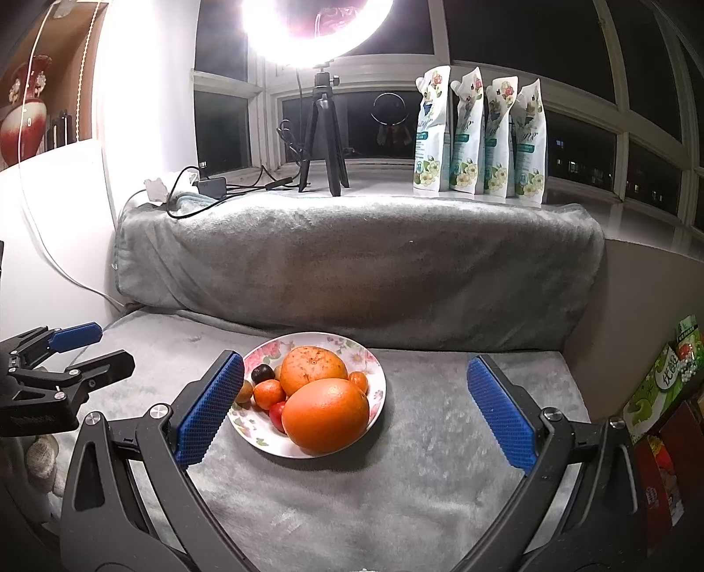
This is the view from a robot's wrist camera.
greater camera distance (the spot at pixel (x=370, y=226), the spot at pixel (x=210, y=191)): The spot at pixel (x=210, y=191)
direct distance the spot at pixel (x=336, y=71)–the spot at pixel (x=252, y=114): 38.5 cm
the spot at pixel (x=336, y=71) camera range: 81.1 cm
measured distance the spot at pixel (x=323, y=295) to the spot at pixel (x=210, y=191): 30.8 cm
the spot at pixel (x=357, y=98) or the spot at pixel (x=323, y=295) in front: The spot at pixel (x=323, y=295)
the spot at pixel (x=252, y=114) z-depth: 91.2 cm
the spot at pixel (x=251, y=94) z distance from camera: 85.7 cm
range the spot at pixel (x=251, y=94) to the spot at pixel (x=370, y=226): 98.5 cm
